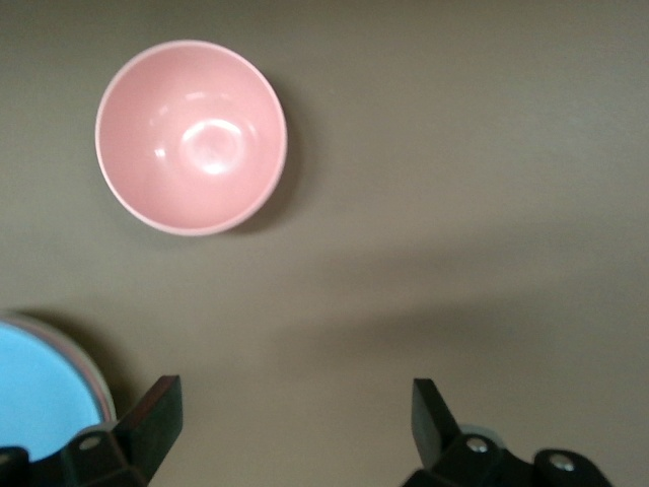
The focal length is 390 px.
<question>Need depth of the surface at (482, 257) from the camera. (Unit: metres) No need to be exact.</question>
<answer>0.33 m</answer>
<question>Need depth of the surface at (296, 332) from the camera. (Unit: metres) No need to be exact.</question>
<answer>0.34 m</answer>
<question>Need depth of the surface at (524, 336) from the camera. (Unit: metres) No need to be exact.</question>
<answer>0.34 m</answer>
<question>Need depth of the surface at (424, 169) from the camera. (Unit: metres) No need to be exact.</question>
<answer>0.33 m</answer>
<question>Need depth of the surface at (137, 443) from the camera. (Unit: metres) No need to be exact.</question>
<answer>0.11 m</answer>
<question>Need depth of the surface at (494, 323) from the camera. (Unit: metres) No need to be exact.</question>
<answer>0.34 m</answer>
